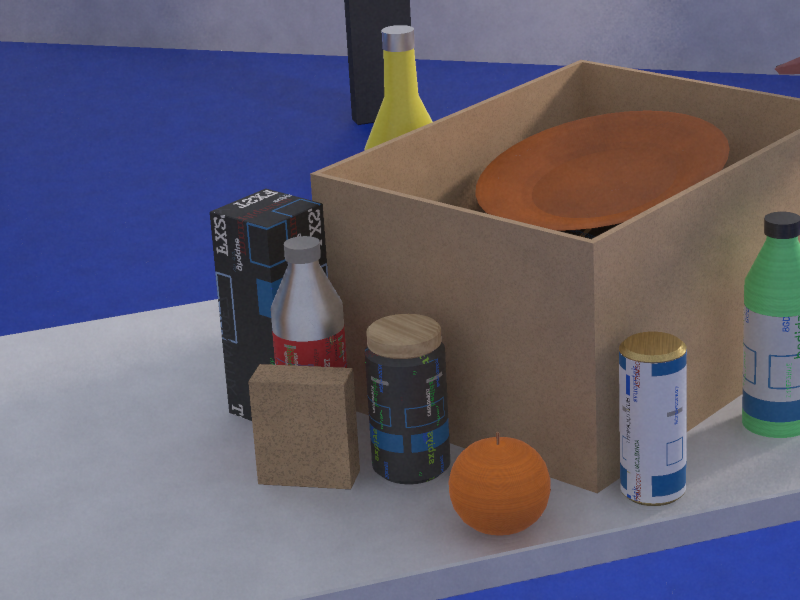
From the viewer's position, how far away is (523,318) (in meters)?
1.595

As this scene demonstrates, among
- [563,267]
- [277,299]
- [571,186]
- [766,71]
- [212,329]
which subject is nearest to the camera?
[563,267]

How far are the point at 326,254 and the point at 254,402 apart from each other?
172 millimetres

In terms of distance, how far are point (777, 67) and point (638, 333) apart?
0.571 meters

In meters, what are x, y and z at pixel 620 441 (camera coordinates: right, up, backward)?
(0.177, -0.114, -1.581)

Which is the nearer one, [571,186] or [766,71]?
[571,186]

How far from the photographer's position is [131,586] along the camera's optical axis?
1511 mm

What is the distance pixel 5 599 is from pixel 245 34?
3.979m

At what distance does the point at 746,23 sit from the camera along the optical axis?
490.5 cm

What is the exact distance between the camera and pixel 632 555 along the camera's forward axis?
61.63 inches

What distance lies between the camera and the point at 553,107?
6.392ft

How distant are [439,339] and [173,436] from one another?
28.5 centimetres

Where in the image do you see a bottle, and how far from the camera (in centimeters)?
(773, 332), 164.1 centimeters

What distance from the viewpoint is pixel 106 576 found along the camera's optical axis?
1.527m

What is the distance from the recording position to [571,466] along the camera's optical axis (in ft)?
5.298

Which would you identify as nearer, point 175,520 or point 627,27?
point 175,520

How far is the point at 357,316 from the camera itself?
1725mm

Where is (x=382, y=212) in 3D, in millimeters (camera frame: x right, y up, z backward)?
(-15, 74, -1661)

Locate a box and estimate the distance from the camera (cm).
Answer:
(304, 426), 161.9 cm
